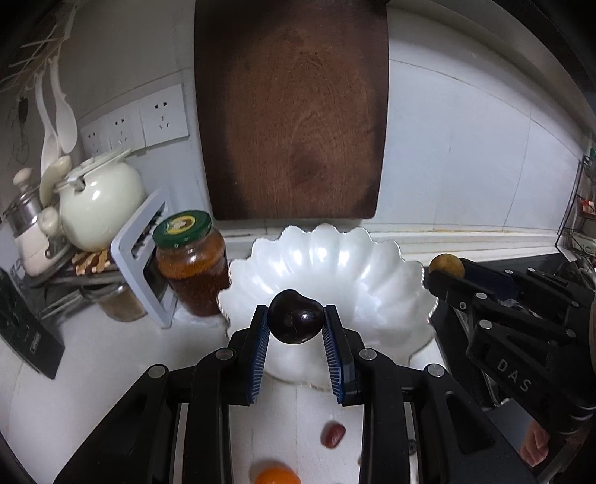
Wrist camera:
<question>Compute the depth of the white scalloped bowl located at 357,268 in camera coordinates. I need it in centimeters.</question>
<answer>38.3</answer>
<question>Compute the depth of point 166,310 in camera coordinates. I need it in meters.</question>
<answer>0.303</answer>
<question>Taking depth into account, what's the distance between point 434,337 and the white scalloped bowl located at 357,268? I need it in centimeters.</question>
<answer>17.6</answer>
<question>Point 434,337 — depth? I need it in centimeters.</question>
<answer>27.9</answer>
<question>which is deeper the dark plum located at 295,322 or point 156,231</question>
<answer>point 156,231</answer>
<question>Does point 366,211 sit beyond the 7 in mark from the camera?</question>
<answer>yep</answer>
